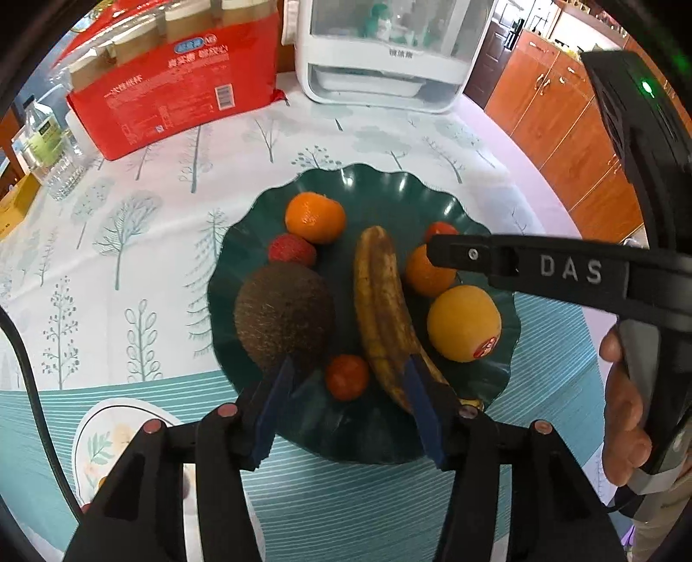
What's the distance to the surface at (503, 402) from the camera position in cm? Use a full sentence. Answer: The surface at (503, 402) sits 18.5 cm from the camera.
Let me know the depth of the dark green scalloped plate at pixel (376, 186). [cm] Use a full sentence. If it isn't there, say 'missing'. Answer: The dark green scalloped plate at pixel (376, 186) is at a depth of 23.0 cm.
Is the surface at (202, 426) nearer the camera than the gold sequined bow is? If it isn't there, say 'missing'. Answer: missing
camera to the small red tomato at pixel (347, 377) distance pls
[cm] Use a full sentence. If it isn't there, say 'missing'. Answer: The z-distance from the camera to the small red tomato at pixel (347, 377) is 15.7 cm.
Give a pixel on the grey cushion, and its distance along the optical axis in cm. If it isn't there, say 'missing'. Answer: missing
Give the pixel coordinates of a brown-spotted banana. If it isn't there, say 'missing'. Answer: (381, 303)
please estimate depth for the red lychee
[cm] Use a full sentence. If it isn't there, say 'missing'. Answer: Looking through the camera, the red lychee is about 18.0 cm away.
